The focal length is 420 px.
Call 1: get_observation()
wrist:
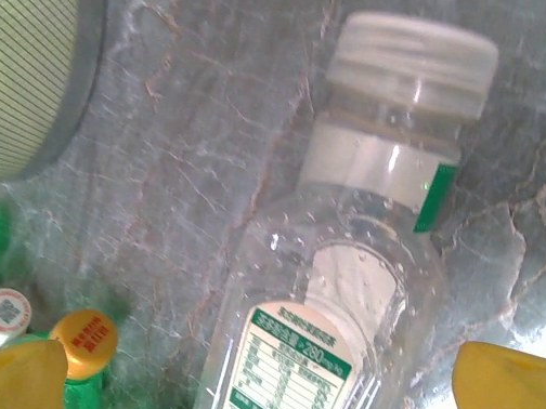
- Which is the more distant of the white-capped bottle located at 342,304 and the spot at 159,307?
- the spot at 159,307
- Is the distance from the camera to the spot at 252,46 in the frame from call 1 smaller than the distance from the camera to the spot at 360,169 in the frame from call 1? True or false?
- false
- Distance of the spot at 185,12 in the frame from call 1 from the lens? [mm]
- 172 millimetres
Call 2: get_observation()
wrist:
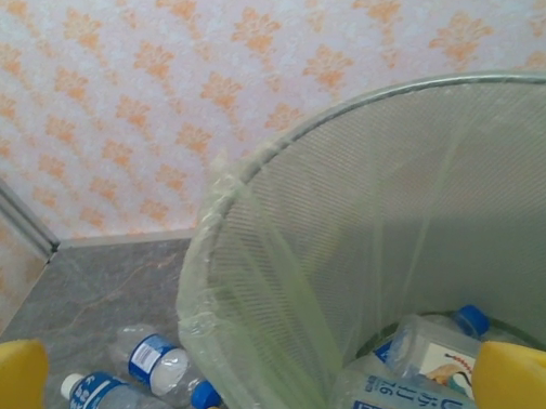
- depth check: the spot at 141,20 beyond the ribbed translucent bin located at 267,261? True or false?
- true
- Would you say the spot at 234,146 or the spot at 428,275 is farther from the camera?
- the spot at 234,146
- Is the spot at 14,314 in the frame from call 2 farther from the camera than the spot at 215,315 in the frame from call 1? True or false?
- true
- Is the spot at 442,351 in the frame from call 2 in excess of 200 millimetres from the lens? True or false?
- true
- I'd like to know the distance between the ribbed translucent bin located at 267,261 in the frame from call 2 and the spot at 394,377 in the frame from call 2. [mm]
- 156 millimetres
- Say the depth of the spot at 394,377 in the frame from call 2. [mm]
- 353 millimetres
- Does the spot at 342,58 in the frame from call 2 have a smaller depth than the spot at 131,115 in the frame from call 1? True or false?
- false
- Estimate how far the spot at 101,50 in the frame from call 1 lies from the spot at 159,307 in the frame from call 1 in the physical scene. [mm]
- 129 millimetres
